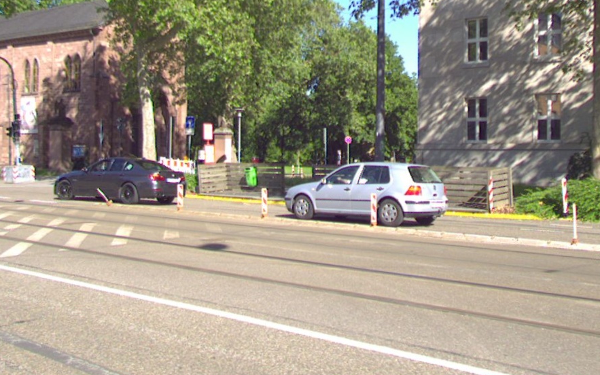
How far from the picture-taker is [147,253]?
1159 cm

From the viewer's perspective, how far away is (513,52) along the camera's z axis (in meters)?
28.7

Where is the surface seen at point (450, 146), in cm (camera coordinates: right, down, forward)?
(689, -183, 3073)

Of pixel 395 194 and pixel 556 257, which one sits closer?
pixel 556 257

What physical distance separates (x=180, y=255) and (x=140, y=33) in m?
21.6

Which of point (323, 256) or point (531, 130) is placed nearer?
point (323, 256)

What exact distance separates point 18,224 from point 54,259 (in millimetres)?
6148

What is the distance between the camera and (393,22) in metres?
21.9

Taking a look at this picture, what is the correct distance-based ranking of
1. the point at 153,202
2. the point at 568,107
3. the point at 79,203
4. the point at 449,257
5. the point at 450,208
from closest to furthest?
the point at 449,257
the point at 450,208
the point at 153,202
the point at 79,203
the point at 568,107

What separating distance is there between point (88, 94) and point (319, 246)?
36723 mm

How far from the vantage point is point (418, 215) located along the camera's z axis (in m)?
14.5

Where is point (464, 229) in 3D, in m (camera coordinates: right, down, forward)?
(4.17, 1.01, 17.13)

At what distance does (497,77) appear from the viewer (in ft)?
95.8

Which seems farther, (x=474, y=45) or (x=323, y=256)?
(x=474, y=45)

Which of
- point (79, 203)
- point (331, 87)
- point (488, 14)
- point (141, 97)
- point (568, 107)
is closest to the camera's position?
point (79, 203)

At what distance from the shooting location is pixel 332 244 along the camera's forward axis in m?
12.6

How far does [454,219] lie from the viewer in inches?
584

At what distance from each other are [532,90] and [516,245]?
16941 millimetres

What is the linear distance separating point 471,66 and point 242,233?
18874mm

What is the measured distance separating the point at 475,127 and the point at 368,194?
1632 cm

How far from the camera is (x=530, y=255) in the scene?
11.4 m

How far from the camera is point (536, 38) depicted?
28201mm

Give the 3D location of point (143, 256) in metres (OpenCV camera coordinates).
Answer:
(-2.51, 1.07, 11.13)
